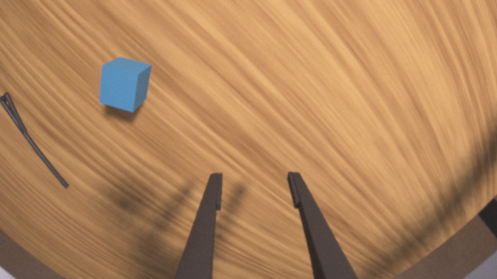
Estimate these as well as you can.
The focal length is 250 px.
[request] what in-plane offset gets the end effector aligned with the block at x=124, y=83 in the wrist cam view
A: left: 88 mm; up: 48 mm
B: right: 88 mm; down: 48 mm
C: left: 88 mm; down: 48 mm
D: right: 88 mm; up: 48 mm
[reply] A
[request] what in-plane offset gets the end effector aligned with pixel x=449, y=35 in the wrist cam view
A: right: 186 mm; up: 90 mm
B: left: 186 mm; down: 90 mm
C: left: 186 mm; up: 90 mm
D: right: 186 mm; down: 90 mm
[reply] A
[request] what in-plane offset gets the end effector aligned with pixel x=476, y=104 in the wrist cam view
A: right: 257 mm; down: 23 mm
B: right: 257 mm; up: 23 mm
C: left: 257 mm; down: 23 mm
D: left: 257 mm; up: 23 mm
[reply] B
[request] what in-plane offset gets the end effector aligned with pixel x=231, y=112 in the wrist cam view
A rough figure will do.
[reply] Left: 15 mm; up: 12 mm.
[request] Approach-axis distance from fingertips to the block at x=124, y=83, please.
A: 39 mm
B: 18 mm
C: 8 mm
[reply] A
